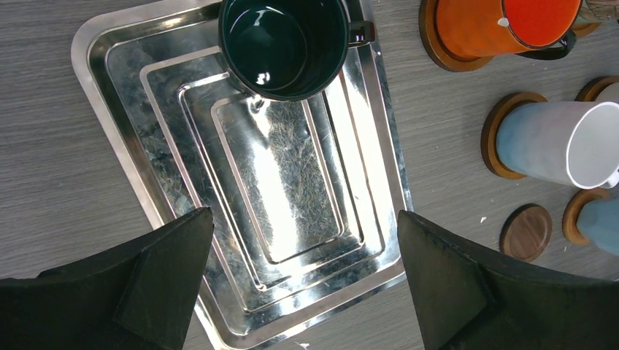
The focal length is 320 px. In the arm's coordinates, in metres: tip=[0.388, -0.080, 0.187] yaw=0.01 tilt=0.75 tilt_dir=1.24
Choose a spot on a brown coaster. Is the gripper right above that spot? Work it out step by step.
Brown coaster: at (519, 98)
Spot straight below the gripper: (254, 165)
Gap right in the image ≈ 0.317 m
Gap up in the image ≈ 0.070 m
Image right, in the arm's axes = (cos(yaw), sin(yaw)) = (cos(0.01), sin(0.01)) = (1.000, 0.010)
Image up, in the arm's axes = (-sin(yaw), cos(yaw)) = (-0.010, 1.000)
Move = gap right × image right + gap up × image up = 0.317 × (1.000, 0.010) + 0.070 × (-0.010, 1.000) = (0.316, 0.073) m
Goal = tip + move = (0.388, -0.080) + (0.316, 0.073) = (0.704, -0.007) m
Distance to move = √(0.316² + 0.073²) = 0.324 m
Lined up (within 0.02 m)? 0.324 ≥ 0.02, so no
